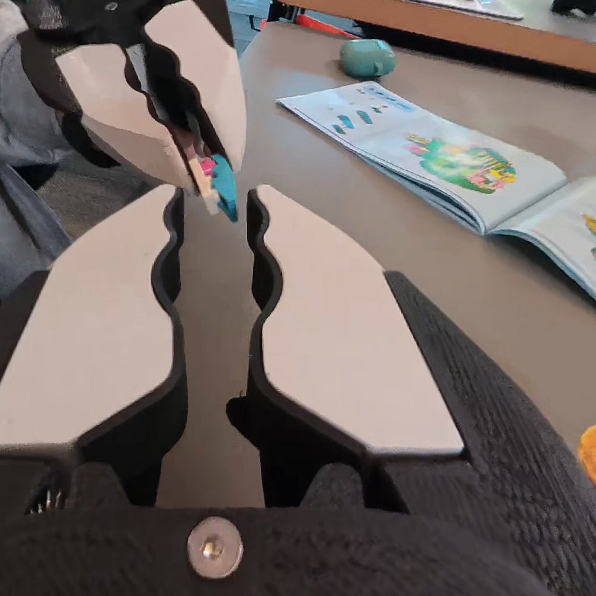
Query: What's the difference between how far the point at (190, 269) is and how far the point at (143, 93) is from the camera? (Unit: centimetres)
Result: 7.5 cm
Query: The assembly seen at (223, 190) — depth? (Unit: centimetres)
Result: 14.4 cm
Query: How much distance separates the camera from the point at (87, 243)? (Unit: centimetres)
Result: 9.6 cm
Query: How far is the assembly seen at (223, 190) from the point at (293, 216)? (Unit: centimetres)
Result: 4.3 cm
Query: which of the point at (293, 216) and the point at (6, 452) does the camera see from farther away
Result: The point at (293, 216)
